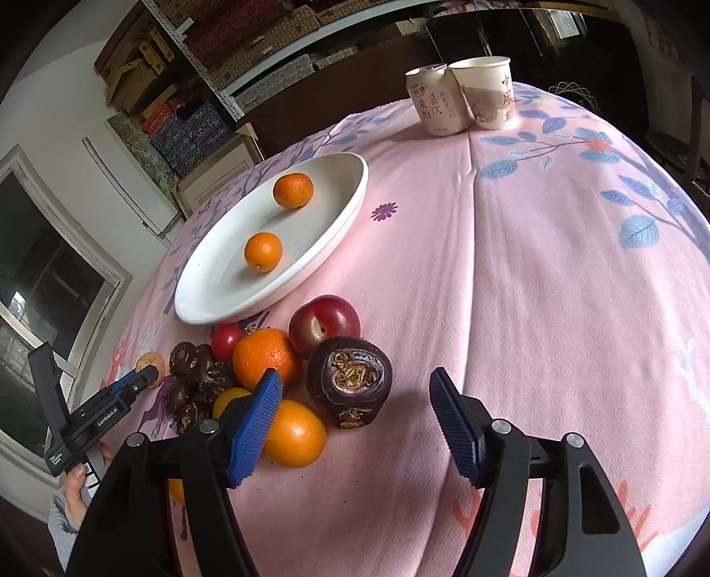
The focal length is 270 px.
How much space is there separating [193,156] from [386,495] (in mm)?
1703

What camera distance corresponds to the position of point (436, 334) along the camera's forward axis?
5.64 inches

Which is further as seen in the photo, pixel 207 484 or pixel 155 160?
pixel 155 160

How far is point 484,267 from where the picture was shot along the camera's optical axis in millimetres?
152

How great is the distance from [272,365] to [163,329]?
29.2 cm

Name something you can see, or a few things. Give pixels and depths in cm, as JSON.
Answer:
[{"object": "paper cup", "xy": [486, 91], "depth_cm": 19.9}, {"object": "drink can", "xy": [432, 100], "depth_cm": 24.1}, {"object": "large dark chestnut", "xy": [350, 381], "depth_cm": 12.4}, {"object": "orange", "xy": [293, 432], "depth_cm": 11.6}]

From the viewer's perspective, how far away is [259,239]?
8.97 inches

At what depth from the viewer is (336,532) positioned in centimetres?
10.0

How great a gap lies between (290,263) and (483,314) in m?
0.17

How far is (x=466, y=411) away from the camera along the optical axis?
81 mm

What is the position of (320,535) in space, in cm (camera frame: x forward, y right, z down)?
(10.1, -1.9, 11.9)

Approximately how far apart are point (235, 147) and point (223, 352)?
121.5cm

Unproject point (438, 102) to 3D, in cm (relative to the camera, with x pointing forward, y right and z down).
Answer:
(24.1, 9.4, -22.9)

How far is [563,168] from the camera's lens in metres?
0.15

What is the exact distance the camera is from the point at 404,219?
0.21m

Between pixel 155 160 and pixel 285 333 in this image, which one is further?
pixel 155 160

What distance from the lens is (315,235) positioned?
251 mm

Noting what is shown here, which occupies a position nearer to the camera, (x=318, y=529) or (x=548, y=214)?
(x=318, y=529)
